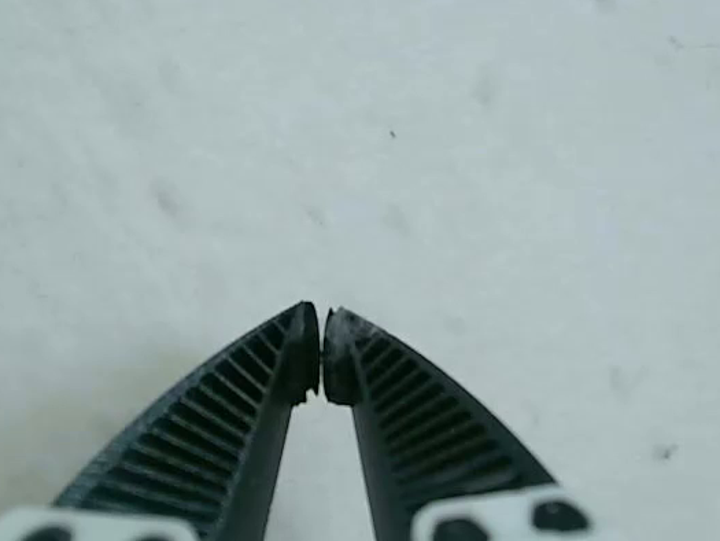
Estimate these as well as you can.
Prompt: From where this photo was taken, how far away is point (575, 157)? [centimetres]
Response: Estimated at 21.7 centimetres.

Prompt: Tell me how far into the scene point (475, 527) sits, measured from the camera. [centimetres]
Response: Estimated at 7.7 centimetres.

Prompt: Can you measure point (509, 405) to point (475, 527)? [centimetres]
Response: Roughly 11.8 centimetres.

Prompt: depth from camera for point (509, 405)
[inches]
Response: Approximately 7.5 inches.

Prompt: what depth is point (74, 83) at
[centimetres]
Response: Around 20.5 centimetres.

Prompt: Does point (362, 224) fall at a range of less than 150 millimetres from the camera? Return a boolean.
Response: False

